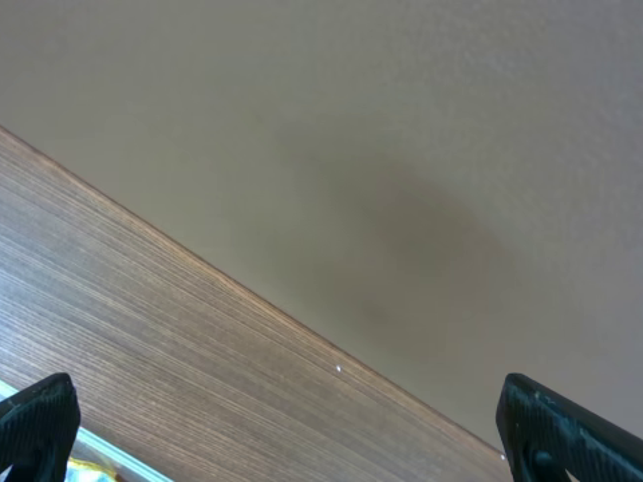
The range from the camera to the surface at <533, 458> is 8.6 cm.
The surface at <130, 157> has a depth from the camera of 39.1 cm.
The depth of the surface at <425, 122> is 26.5 cm.
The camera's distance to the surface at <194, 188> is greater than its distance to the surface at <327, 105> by 11.5 cm.
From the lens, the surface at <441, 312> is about 40.8 cm away.
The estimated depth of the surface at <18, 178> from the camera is 42.6 cm.
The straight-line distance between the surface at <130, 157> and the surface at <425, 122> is 27.0 cm.
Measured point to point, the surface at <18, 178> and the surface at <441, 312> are 44.3 cm apart.
